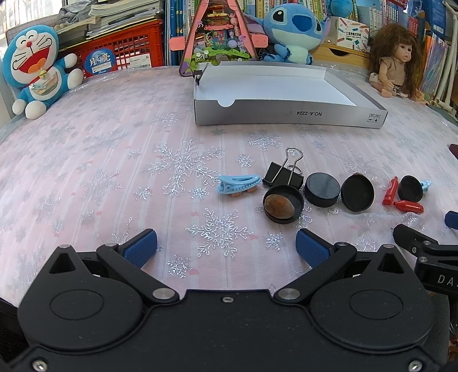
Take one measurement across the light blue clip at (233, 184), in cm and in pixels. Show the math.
True size ~ 3.3 cm
Edge pixels: (219, 184), (257, 184)
Size in pixels = 257 - 219 = 38 px
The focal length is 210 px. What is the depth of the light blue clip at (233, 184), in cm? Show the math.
Distance from the camera = focal length * true size / size in pixels = 210 * 3.3 / 38 = 18.2 cm
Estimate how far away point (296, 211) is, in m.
0.163
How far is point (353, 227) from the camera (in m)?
0.156
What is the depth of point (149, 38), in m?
0.432
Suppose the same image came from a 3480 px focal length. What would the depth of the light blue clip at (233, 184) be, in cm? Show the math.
Distance from the camera = focal length * true size / size in pixels = 3480 * 3.3 / 38 = 302.2 cm
